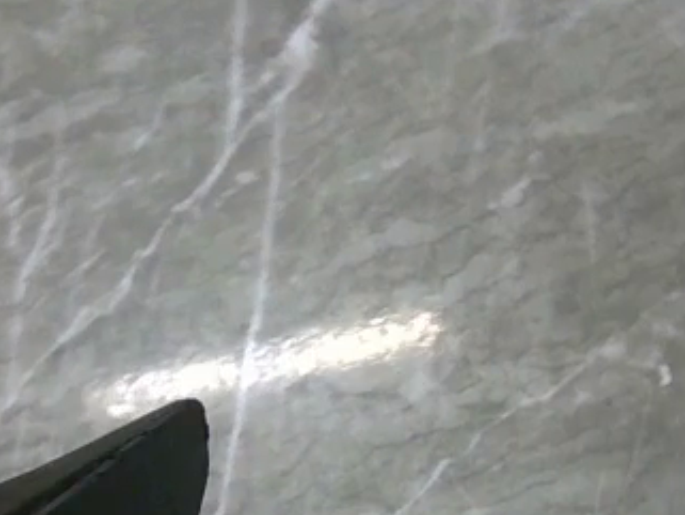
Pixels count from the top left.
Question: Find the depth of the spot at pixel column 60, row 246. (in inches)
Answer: Approximately 14.4 inches

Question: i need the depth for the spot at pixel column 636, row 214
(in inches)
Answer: Approximately 11.2 inches

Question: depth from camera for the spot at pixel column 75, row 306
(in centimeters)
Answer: Approximately 36.0 centimeters

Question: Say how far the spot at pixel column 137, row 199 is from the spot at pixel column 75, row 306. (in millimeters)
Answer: Approximately 50 millimeters

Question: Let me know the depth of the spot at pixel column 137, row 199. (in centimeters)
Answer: Approximately 35.6 centimeters

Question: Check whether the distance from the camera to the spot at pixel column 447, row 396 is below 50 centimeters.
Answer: Yep

